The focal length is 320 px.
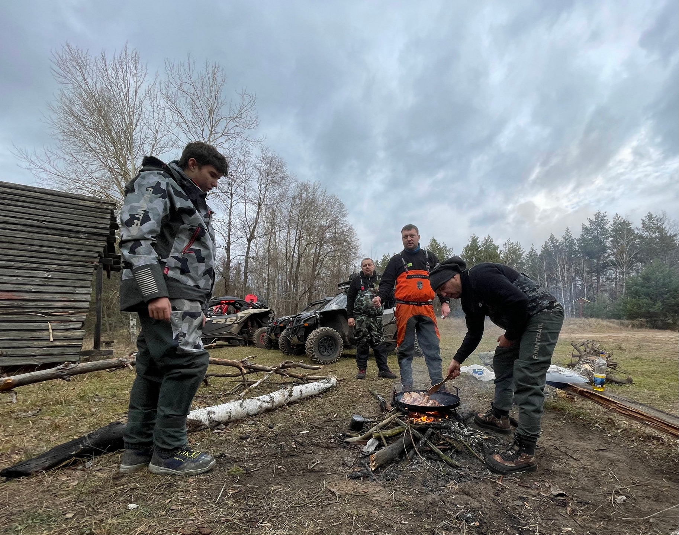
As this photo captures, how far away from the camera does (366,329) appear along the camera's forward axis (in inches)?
220

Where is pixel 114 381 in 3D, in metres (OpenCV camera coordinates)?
(-3.40, 1.73, 4.91)

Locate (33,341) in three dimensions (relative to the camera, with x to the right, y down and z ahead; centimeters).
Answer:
(-518, 125, 549)

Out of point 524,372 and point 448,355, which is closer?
point 524,372

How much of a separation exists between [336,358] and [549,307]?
4.91m

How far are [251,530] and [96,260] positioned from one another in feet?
23.7

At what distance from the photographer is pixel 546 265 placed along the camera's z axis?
40281 mm

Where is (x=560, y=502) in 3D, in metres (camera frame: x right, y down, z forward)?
(1.31, 1.40, 1.93)

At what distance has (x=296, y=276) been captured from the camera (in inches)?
973

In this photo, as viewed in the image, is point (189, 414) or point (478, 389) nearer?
point (189, 414)

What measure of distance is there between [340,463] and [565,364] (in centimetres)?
571

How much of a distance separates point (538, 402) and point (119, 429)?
10.3 ft

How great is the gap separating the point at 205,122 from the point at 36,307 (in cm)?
1274

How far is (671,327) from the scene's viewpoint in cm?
1828

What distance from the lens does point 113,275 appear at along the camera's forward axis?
46.9 feet

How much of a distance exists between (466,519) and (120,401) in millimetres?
3856

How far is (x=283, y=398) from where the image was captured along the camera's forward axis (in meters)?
3.73

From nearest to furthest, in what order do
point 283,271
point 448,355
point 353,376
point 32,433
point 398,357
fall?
point 32,433, point 398,357, point 353,376, point 448,355, point 283,271

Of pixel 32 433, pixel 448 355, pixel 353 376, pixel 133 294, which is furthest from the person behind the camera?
pixel 448 355

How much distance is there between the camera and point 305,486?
206 cm

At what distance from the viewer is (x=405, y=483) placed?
212cm

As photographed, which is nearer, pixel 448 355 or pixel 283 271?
pixel 448 355

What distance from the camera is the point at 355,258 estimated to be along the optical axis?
27.3 m
